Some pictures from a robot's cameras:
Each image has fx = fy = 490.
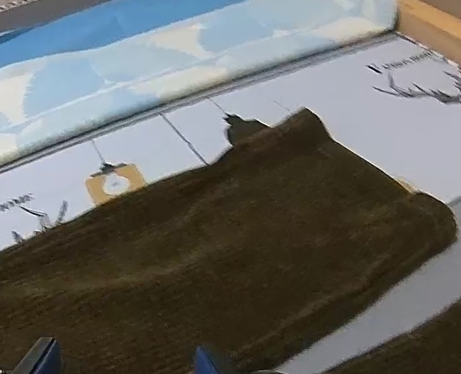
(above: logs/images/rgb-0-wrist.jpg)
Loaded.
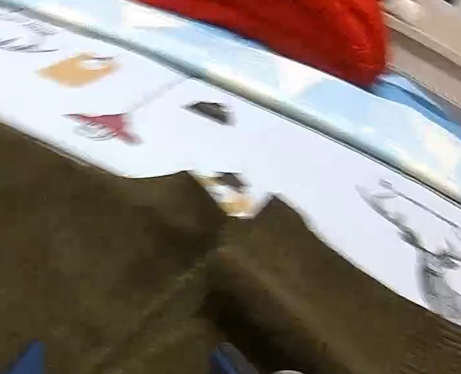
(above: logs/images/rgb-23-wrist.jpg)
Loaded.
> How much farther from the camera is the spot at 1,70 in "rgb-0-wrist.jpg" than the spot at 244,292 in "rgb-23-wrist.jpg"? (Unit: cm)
46.4
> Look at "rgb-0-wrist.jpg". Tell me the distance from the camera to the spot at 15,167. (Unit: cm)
54.1
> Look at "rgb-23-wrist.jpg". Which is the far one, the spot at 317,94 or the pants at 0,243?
spot at 317,94
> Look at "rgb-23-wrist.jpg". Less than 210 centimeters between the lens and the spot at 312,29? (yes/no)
Yes.
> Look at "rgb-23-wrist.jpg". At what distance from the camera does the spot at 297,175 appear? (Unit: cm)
51.6
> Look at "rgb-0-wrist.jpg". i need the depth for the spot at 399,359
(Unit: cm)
31.3
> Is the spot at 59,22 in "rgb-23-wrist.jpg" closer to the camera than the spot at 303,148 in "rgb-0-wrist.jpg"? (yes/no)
No.
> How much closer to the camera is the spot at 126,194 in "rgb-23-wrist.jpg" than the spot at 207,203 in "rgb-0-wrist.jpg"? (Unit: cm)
15.5
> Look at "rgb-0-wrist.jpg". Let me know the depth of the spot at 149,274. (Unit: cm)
39.5
